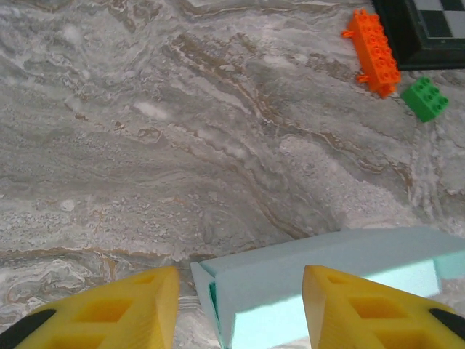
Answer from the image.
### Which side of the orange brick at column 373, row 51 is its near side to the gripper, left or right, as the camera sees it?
left

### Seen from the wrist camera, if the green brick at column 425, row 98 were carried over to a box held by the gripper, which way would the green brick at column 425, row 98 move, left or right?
left

